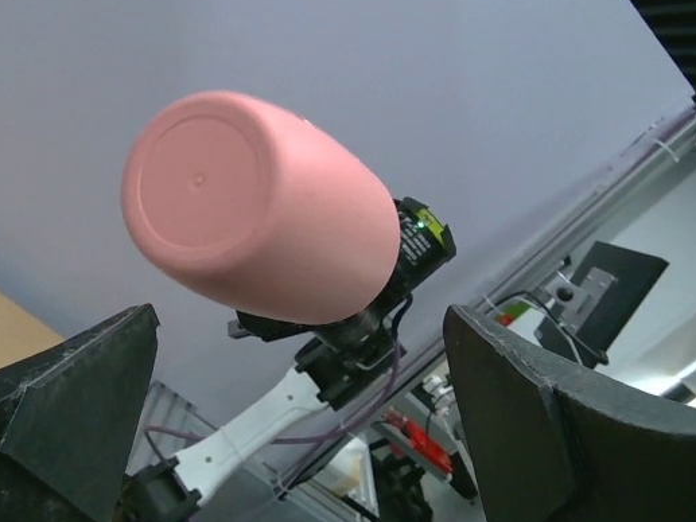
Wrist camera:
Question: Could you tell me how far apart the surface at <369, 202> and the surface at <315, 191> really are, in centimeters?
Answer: 4.0 centimeters

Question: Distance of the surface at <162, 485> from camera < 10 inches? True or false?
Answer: false

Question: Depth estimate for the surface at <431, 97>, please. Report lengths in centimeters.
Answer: 73.9 centimeters

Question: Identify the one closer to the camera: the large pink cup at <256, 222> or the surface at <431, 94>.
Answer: the large pink cup at <256, 222>

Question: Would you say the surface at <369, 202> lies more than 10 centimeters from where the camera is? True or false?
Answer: true

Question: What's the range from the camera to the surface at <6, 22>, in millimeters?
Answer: 684 millimeters

